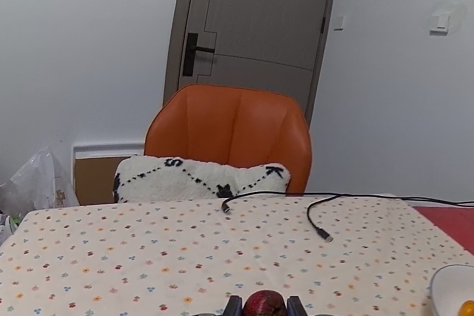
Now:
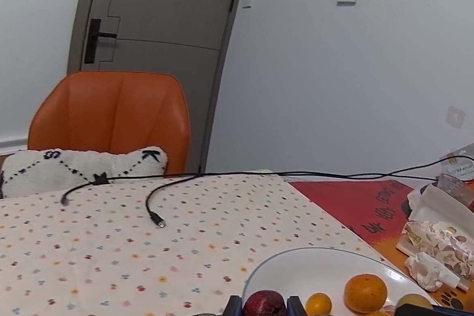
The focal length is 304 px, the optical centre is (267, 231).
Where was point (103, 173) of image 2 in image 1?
[226, 185]
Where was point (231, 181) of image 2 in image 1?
[367, 203]
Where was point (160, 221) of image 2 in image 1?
[328, 236]
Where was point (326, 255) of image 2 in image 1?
[468, 271]
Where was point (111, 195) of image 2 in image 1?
[270, 208]
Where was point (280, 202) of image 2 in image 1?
[411, 225]
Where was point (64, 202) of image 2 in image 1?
[226, 211]
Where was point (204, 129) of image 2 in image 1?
hidden
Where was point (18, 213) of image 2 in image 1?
[178, 217]
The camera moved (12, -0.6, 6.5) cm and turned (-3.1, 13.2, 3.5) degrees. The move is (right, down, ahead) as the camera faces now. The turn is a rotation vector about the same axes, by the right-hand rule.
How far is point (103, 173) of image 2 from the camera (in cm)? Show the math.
Same point in image 1: (226, 185)
Lens distortion: too large to triangulate
Depth ≈ 67.0 cm
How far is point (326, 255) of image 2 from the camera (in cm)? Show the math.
Same point in image 1: (468, 271)
Lens distortion: too large to triangulate
Depth ≈ 31.7 cm
